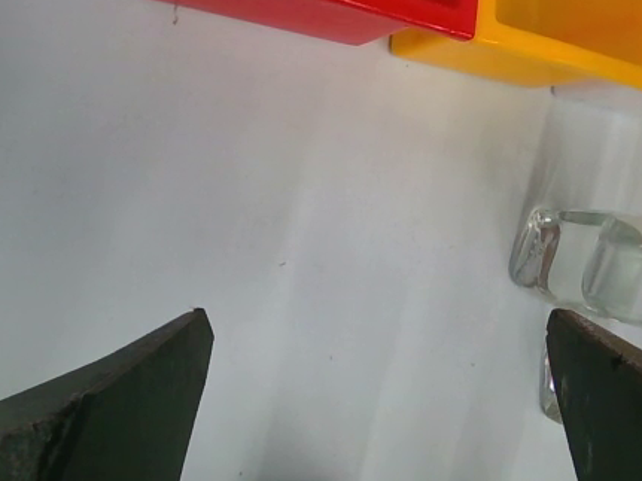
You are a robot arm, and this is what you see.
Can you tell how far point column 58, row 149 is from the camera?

Approx. 23.5 centimeters

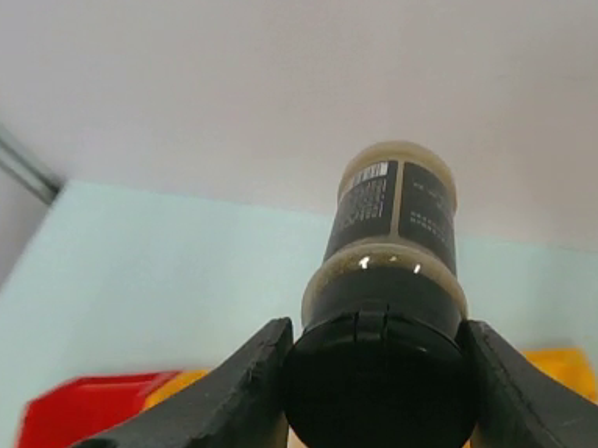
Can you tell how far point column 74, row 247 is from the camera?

Approx. 76.3 centimeters

